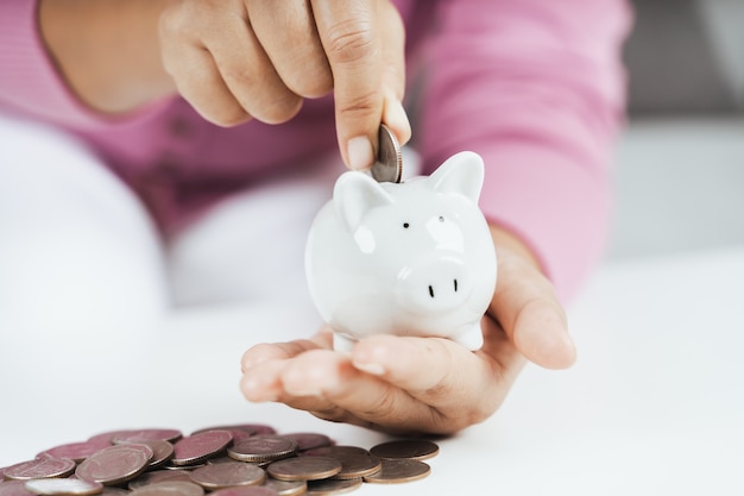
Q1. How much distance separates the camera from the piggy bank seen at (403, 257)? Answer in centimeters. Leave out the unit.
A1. 49

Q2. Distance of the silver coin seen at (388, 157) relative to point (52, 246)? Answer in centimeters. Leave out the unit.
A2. 27

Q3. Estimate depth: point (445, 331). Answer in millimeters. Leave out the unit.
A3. 497

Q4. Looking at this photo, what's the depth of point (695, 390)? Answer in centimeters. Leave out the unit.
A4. 58

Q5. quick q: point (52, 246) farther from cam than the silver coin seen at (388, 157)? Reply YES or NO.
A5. YES

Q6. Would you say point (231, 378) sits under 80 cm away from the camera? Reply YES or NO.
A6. YES

